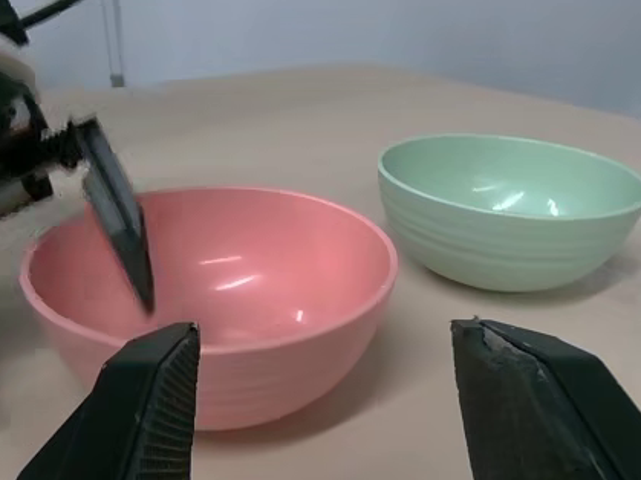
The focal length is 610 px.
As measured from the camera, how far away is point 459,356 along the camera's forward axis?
0.103 meters

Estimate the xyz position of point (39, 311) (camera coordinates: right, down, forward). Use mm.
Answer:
(-89, 22, 182)

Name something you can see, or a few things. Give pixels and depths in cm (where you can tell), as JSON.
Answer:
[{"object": "green bowl", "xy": [508, 205]}, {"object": "pink bowl", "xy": [219, 289], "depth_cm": 26.3}]

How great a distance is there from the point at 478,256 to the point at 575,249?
0.041 metres

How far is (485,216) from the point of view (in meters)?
0.257

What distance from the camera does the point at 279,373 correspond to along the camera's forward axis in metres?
0.168

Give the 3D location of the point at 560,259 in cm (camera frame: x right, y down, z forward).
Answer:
(10.3, 0.9, 26.8)

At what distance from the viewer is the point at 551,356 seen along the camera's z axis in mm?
77

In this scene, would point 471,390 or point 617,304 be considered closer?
point 471,390

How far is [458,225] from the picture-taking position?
26.4 cm

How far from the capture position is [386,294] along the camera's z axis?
19.3cm

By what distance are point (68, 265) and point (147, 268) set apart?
1.28 inches

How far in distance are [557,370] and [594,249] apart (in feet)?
0.714

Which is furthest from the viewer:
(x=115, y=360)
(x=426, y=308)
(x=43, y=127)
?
(x=426, y=308)

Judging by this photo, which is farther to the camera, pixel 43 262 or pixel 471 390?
pixel 43 262

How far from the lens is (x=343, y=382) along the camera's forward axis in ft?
0.749

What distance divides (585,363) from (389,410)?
0.149m

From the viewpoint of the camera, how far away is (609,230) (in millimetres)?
268
